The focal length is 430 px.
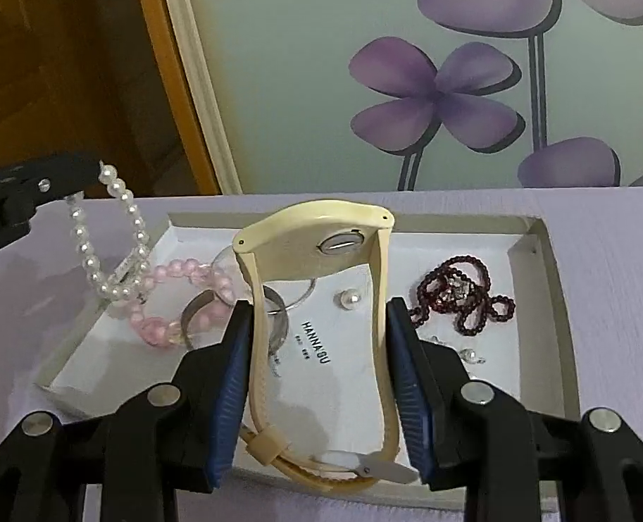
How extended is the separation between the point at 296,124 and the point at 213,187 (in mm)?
211

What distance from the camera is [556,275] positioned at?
0.225 metres

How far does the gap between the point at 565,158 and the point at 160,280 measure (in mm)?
645

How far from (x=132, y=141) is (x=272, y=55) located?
5.078 ft

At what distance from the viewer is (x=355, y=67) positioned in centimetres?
61.7

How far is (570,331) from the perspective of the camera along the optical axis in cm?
19.2

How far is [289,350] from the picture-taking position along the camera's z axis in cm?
25.6

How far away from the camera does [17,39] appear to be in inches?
43.77

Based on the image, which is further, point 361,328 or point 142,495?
point 361,328

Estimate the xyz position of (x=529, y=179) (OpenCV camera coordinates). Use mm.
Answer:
(359, -132, 676)

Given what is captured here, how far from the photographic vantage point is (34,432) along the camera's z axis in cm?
6.2

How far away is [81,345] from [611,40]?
746mm

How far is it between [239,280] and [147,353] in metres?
0.084

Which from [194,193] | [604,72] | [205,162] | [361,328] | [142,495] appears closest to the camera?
[142,495]

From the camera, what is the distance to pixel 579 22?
1.581 ft

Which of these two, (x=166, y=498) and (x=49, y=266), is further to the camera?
(x=49, y=266)

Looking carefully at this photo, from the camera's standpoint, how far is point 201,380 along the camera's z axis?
87mm

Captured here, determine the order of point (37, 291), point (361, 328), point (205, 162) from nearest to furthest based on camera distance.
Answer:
point (361, 328)
point (37, 291)
point (205, 162)

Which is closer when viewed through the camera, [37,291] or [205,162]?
[37,291]

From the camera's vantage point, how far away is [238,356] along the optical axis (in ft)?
0.329

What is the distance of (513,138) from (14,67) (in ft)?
5.095

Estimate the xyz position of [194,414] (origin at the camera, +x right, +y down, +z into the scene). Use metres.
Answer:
(-0.024, 0.030, 0.077)

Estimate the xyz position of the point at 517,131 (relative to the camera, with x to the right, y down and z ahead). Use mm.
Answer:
(318, -200, 625)
